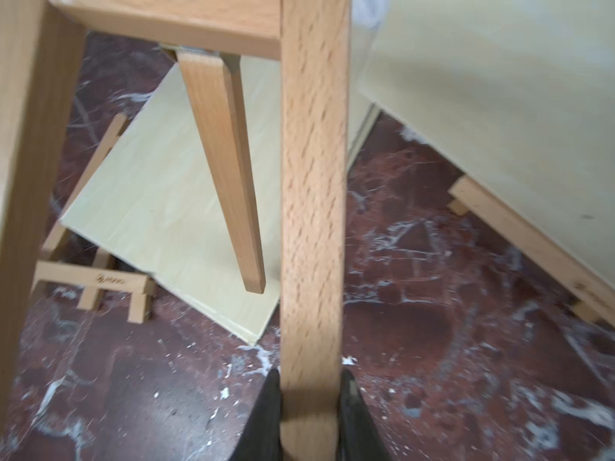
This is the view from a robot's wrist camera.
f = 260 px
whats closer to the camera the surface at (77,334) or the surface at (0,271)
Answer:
surface at (0,271)
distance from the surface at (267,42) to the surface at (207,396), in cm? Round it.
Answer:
33
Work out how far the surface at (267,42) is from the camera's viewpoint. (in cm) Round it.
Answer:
8
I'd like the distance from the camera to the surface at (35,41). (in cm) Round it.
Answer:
8
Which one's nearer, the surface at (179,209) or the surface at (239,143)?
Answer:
surface at (239,143)
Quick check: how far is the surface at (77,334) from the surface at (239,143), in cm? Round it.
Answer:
38
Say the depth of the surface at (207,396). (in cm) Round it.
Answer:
29
